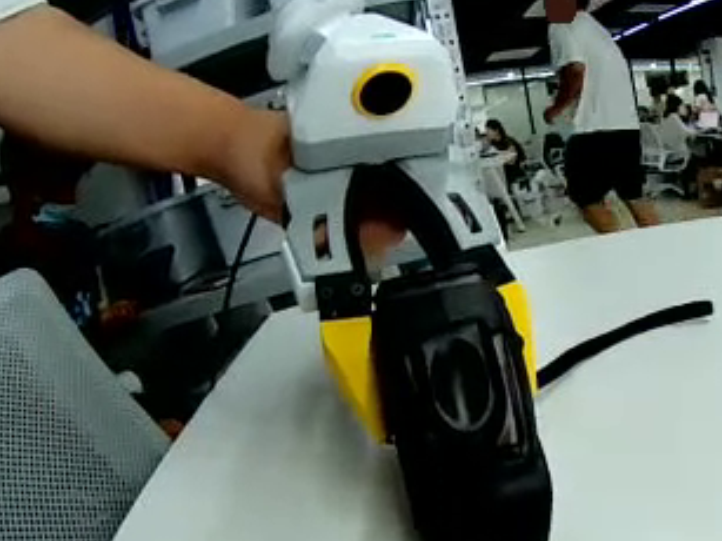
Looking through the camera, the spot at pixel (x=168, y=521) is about 214 millimeters away.
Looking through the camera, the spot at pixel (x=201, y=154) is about 299 millimeters away.
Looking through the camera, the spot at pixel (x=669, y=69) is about 4802 millimeters away.
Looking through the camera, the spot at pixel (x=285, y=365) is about 385 millimeters away.
